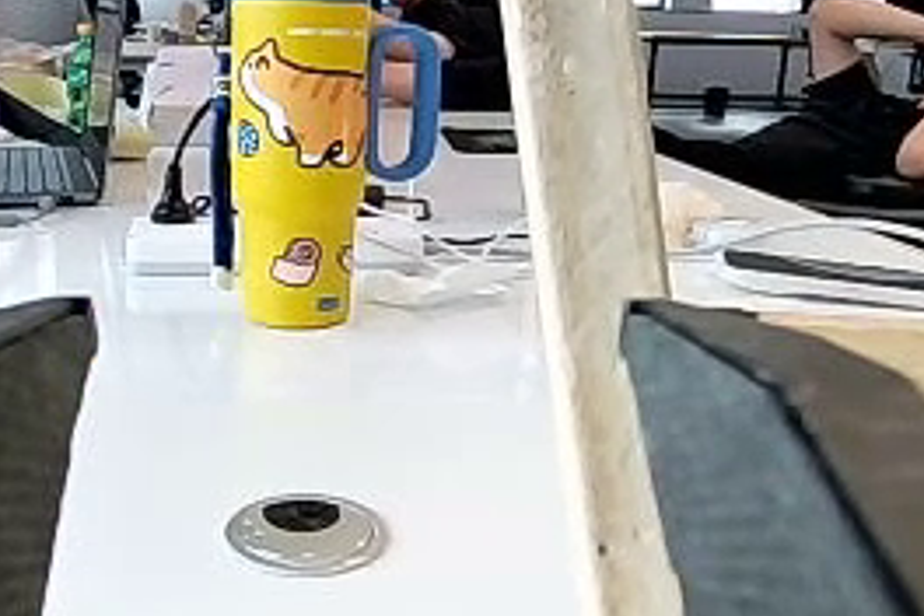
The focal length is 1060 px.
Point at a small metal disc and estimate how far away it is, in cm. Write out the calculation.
Position in the image: (295, 533)
Edges: (225, 535), (383, 535)
Apparent span = 383 − 225 = 158 px
Physical span ≈ 5.6 cm
Depth = focal length × physical span / apparent span = 1060 × 5.6 / 158 = 37.6 cm
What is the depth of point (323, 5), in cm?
59.5
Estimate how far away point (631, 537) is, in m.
0.161
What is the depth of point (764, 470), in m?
0.071
